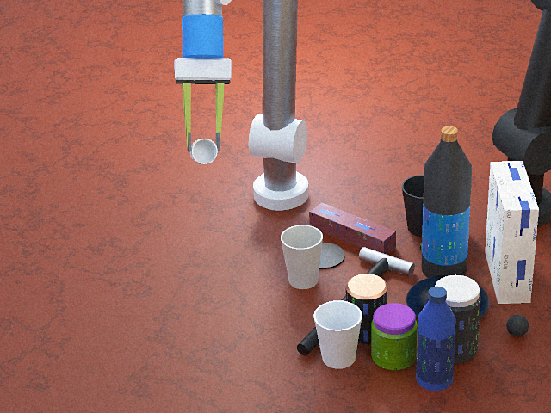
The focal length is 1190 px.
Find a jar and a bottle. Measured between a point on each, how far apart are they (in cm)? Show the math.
Jar: at (393, 336), depth ≈ 203.0 cm
Bottle: at (446, 208), depth ≈ 218.7 cm
Gap across the image ≈ 24.6 cm
Depth gap = 218.7 - 203.0 = 15.7 cm
Distance = sqrt(gap across the image^2 + depth gap^2) = sqrt(24.6^2 + 15.7^2) = 29.2 cm
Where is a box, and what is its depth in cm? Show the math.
Location: (510, 231)
Edge pixels: (507, 303), (516, 161)
Span in pixels = sqrt((516 - 507)^2 + (303 - 161)^2) = 142 px
Real span ≈ 26.6 cm
Depth = focal length * real span / span in pixels = 1190 * 26.6 / 142 = 222.9 cm
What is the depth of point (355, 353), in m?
2.093
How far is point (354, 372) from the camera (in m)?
2.077
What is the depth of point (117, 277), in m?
2.344
